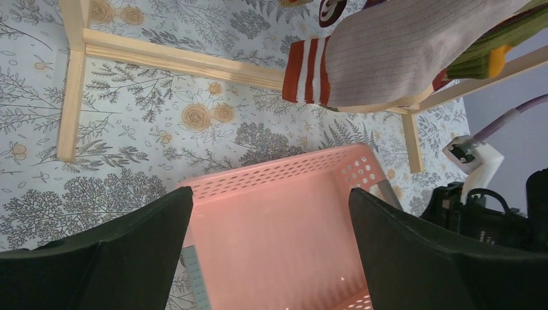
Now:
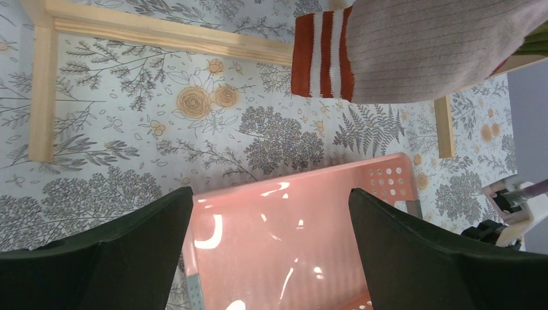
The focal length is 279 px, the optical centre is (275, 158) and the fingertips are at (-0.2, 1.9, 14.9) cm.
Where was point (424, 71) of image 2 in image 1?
[378, 79]
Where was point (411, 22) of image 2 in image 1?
[368, 43]
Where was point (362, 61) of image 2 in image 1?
[336, 72]
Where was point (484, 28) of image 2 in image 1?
[413, 48]
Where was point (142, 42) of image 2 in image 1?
[155, 66]
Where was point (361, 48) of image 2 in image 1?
[335, 63]
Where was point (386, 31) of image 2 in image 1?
[352, 50]
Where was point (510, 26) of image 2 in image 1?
[429, 47]
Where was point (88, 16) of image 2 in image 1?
[115, 43]
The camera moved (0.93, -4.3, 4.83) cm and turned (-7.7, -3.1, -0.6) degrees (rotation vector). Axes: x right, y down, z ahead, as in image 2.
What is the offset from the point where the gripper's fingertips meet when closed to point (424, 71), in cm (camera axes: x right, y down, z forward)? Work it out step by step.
Match in image 1: (378, 79)
Lens distortion: small
Corrected for the turn = (378, 79) rotated by (7.7, 3.1, 0.6) degrees = (402, 36)
Parallax in y = 36 − 71 = -35 px
Pixels from centre = 36 − 158 = -122 px
Depth = (focal length × move down − pixels from centre × move ahead) / parallax = (279 × (-4.3) − (-122) × 4.83) / (-35) = (-1199.7 − (-589.26)) / (-35) = -610.44 / (-35) = 17.4 cm
Right of the camera ≈ 9.4 cm
Down from the camera ≈ -5.5 cm
From the fingertips = (right, down, depth) − fingertips = (9.4, -5.5, 17.4) − (-0.2, 1.9, 14.9) = (9.6, -7.4, 2.5) cm
Is that point where the fingertips would close? no
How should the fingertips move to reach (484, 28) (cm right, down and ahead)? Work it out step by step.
Match in image 1: (413, 48)
Lens distortion: small
Corrected for the turn = (413, 48) rotated by (7.7, 3.1, 0.6) degrees = (444, -1)
Parallax in x = 444 − 484 = -40 px
Pixels from centre = 444 − 275 = 169 px
Depth = (focal length × move right − pixels from centre × move ahead) / parallax = (279 × 0.93 − 169 × 4.83) / (-40) = (259.47 − 816.27) / (-40) = -556.8 / (-40) = 13.9 cm
Right of the camera ≈ 10.6 cm
Down from the camera ≈ -6.6 cm
From the fingertips = (right, down, depth) − fingertips = (10.6, -6.6, 13.9) − (-0.2, 1.9, 14.9) = (10.8, -8.5, -1.0) cm
Is that point where the fingertips would close? no
